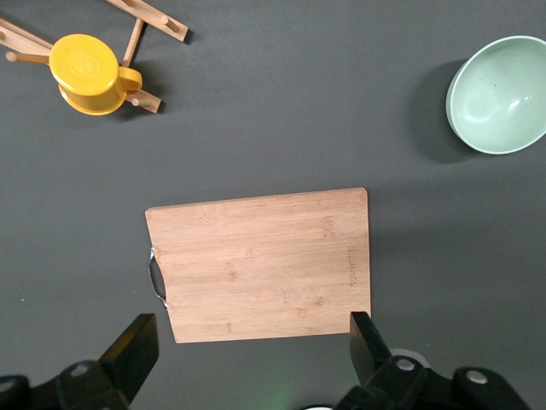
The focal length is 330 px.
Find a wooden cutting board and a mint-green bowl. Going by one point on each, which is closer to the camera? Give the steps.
Wooden cutting board: at (266, 266), depth ~ 51.5 cm
Mint-green bowl: at (496, 102), depth ~ 44.1 cm
Depths: 44.1 < 51.5
Answer: mint-green bowl
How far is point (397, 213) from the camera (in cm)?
49.6
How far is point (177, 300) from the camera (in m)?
0.540
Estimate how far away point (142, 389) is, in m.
0.610
